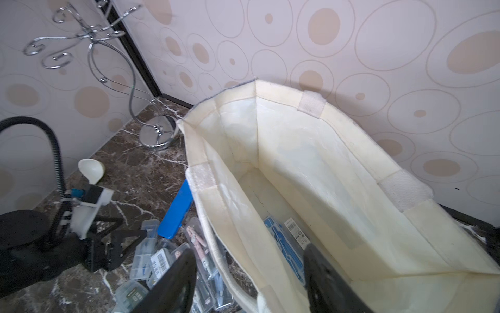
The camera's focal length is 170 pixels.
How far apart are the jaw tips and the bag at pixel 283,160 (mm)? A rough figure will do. 309
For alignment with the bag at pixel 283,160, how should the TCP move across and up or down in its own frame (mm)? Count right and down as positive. 75, 96
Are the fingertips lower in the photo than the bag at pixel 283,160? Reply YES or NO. YES
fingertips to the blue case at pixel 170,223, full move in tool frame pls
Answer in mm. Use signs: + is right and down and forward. -209, 267, 272
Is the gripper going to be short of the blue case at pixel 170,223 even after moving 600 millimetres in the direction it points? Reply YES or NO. NO
